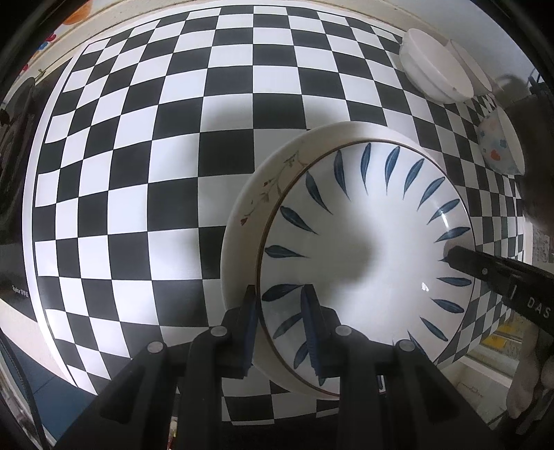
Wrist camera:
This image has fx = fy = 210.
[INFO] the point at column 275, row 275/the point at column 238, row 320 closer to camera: point at column 238, row 320
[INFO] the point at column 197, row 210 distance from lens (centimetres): 15
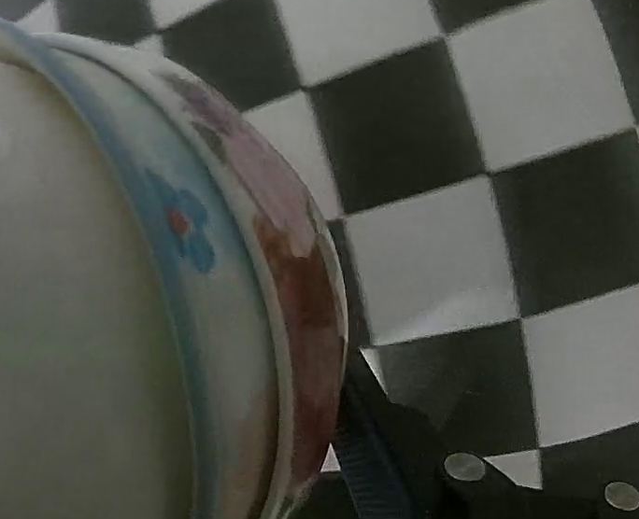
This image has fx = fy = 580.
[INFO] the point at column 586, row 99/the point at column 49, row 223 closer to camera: point at column 49, row 223
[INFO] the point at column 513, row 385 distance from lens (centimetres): 15
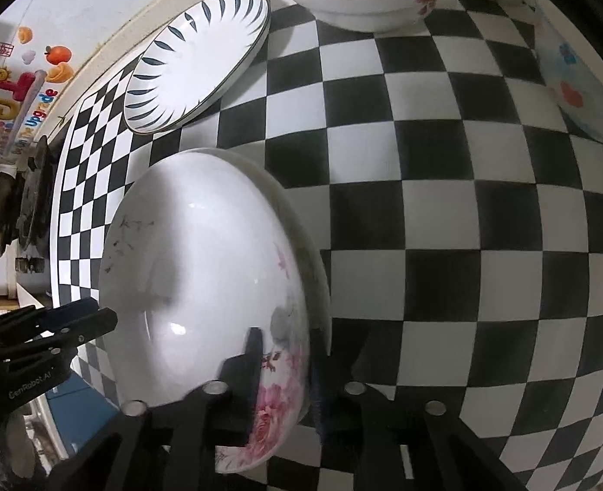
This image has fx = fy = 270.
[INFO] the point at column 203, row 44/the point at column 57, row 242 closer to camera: point at column 203, row 44
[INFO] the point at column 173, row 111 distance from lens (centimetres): 21
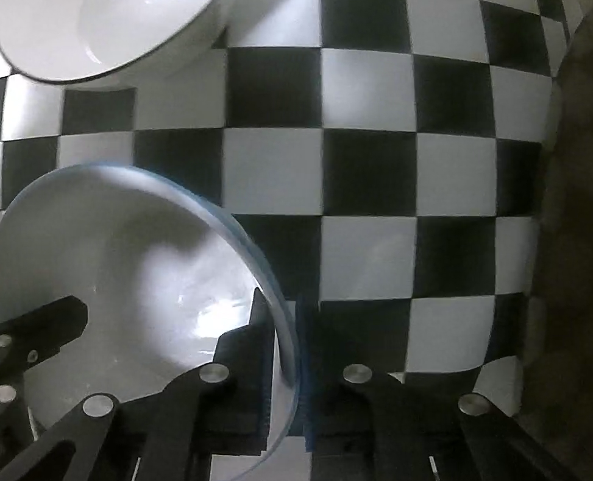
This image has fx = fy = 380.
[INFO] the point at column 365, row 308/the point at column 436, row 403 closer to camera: point at column 436, row 403
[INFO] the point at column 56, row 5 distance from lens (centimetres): 14
